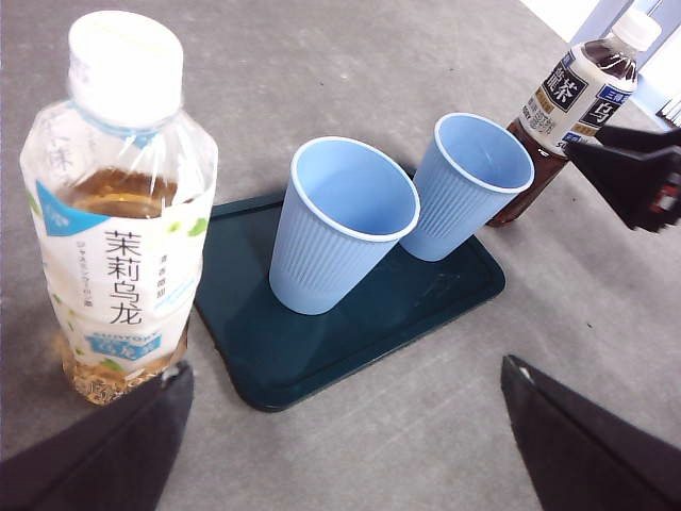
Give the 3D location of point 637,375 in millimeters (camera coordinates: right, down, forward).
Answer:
(266, 109, 447)

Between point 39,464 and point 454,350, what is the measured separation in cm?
34.1

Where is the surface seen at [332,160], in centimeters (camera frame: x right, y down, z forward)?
(-1.1, -6.4, 32.1)

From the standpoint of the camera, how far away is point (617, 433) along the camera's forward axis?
3.25 inches

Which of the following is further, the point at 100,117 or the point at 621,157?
the point at 621,157

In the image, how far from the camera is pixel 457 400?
1.184 ft

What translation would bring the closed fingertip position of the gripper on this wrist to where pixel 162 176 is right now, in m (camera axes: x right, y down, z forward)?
(-0.061, -0.056, 0.034)

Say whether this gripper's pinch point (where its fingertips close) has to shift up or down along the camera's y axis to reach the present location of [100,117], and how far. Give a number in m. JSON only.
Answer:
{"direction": "up", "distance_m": 0.070}

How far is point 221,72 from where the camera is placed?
19.35 inches

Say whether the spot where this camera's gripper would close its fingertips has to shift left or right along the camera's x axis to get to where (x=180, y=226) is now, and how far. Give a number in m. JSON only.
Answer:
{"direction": "left", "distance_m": 0.059}

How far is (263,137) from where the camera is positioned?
456 mm

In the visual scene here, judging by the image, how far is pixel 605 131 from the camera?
403mm

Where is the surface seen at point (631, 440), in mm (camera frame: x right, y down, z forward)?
(47, 31, 81)

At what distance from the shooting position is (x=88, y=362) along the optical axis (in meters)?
0.231

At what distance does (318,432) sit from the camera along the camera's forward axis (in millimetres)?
310

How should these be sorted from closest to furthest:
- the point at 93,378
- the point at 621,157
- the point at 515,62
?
the point at 93,378
the point at 621,157
the point at 515,62

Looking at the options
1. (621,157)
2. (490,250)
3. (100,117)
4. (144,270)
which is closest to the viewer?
(100,117)

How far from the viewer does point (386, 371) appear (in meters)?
0.354

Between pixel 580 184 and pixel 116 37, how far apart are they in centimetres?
60.3

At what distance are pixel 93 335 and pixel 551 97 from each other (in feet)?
1.201

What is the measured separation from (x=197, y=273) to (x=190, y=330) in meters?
0.120

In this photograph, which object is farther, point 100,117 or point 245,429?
point 245,429

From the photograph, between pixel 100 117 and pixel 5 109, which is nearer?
pixel 100 117

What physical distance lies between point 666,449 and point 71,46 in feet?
0.533

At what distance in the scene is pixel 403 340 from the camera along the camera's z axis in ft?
1.206

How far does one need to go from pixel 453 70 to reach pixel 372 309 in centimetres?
44.4

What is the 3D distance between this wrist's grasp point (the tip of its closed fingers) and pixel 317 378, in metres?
0.210
